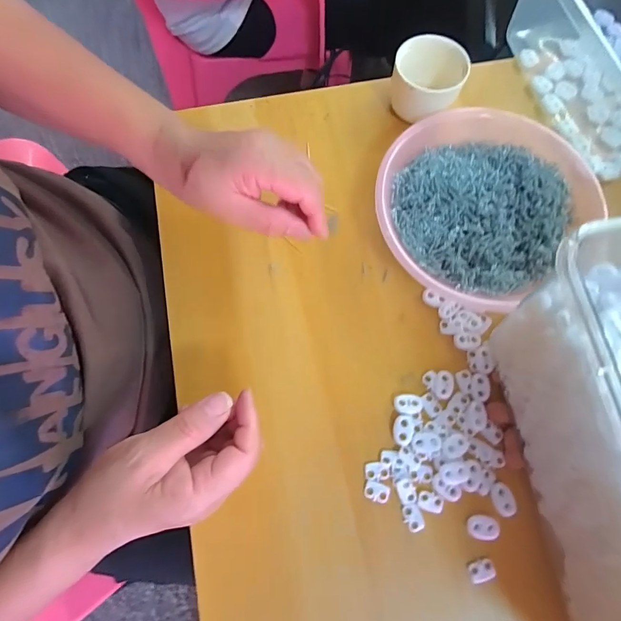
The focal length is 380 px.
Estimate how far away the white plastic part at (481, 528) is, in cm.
27.5
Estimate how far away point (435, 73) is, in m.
0.347
